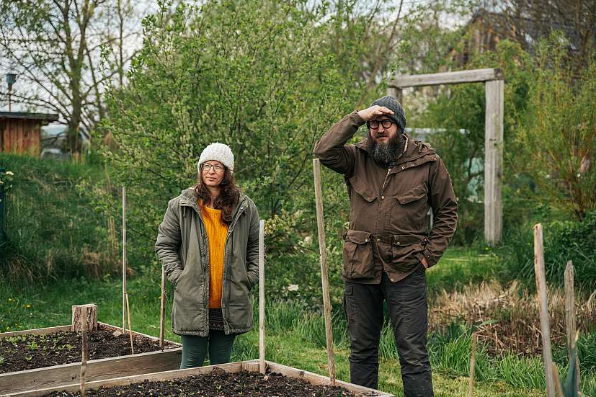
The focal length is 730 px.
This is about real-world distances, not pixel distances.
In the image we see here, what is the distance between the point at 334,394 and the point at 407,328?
50 cm

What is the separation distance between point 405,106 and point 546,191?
22.6ft

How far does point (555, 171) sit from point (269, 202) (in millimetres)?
3571

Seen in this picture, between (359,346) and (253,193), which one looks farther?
(253,193)

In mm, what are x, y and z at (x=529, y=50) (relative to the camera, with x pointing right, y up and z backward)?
(5106, 3261, -16221)

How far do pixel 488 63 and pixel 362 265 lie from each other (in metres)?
10.7

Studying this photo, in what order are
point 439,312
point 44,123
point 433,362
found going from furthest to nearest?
point 44,123 > point 439,312 > point 433,362

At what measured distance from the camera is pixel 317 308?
23.9ft

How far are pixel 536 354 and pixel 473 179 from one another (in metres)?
7.63

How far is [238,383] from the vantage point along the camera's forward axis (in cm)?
396

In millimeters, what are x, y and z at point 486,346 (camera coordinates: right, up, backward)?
(1468, -1158, -5735)

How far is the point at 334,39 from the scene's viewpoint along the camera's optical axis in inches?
459

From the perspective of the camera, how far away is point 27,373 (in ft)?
14.4

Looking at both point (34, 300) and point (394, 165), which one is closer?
point (394, 165)

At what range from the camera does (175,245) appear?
13.7 feet

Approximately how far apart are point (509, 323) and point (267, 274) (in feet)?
7.52

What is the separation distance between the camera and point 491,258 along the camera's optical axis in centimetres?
974

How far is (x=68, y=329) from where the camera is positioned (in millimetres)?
6007

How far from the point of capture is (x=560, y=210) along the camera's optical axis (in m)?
8.58

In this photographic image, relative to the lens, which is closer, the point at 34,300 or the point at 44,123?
the point at 34,300

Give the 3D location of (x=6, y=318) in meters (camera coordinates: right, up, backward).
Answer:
(-2.87, -1.18, -7.24)

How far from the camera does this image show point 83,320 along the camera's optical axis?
2802 millimetres

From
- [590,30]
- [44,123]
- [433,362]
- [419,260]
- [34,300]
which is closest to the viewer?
[419,260]
